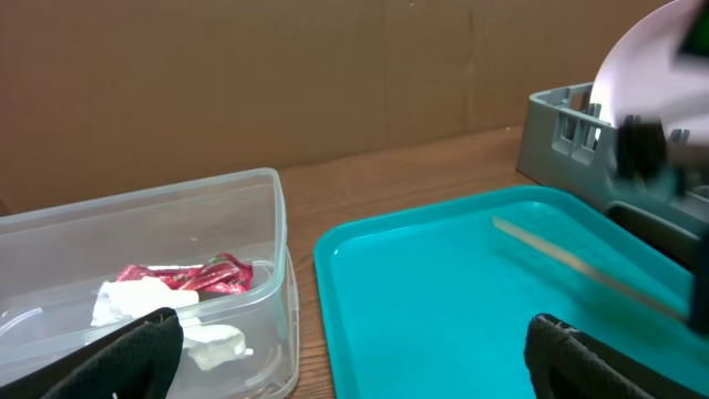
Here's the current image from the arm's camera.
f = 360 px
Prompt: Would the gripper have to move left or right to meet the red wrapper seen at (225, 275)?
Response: Should be left.

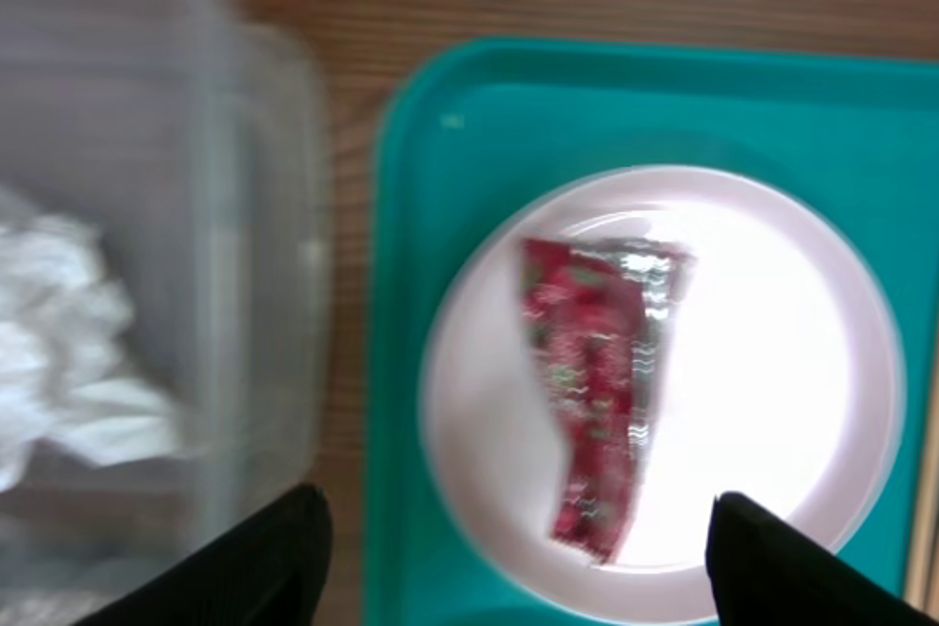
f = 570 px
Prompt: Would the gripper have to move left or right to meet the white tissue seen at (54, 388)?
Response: Should be left.

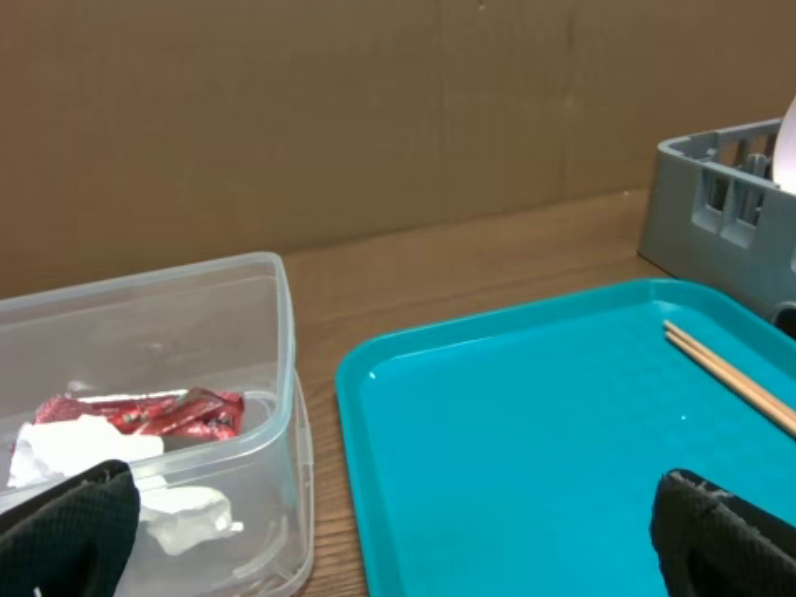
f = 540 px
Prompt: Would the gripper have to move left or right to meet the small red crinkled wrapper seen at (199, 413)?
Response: Should be left.

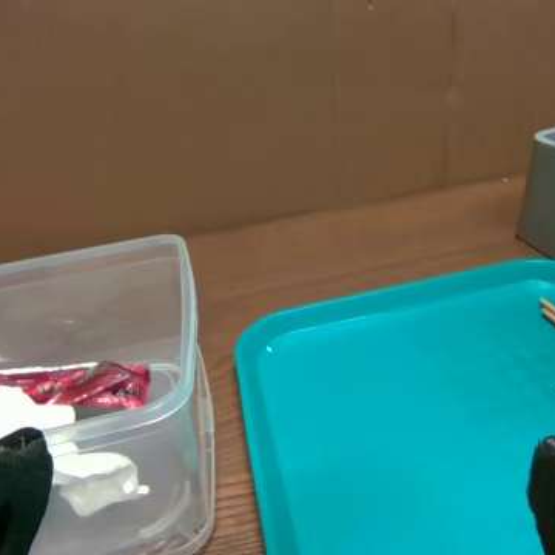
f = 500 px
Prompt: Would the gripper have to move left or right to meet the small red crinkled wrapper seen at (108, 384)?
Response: Should be left.

